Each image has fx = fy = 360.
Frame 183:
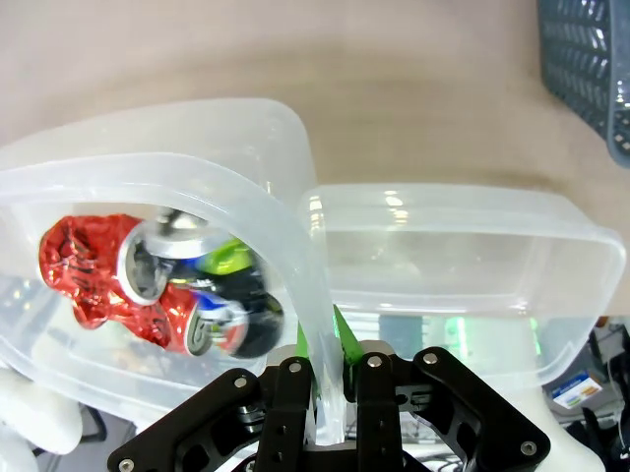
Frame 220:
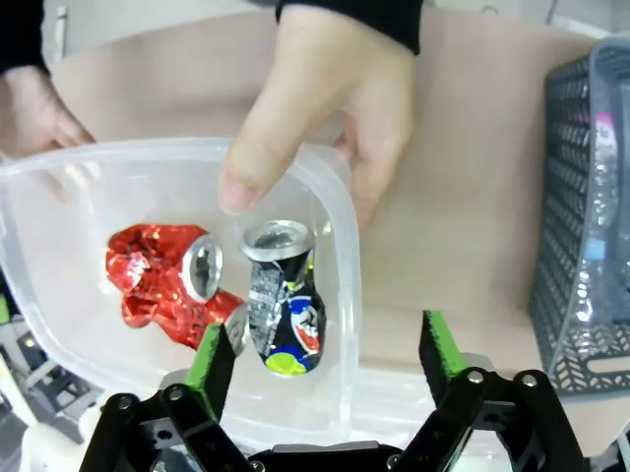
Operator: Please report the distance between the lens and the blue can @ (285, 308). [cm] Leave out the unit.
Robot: 23.1
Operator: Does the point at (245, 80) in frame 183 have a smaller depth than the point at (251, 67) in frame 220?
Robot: Yes.
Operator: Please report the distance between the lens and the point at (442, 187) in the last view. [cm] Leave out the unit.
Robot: 33.8
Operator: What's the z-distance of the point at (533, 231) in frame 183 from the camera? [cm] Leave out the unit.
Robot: 21.6
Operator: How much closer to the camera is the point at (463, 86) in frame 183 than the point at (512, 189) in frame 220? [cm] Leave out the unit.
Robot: 6.1
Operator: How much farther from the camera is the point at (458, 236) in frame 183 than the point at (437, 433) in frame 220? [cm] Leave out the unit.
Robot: 26.6
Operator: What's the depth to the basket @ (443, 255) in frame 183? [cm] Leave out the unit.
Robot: 36.0
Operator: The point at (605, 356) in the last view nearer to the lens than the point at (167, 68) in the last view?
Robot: Yes.
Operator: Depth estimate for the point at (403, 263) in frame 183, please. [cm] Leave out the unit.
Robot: 37.4
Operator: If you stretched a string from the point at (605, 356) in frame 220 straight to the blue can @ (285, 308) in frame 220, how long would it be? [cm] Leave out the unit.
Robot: 34.3
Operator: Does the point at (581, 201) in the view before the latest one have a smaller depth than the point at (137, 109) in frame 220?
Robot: Yes.
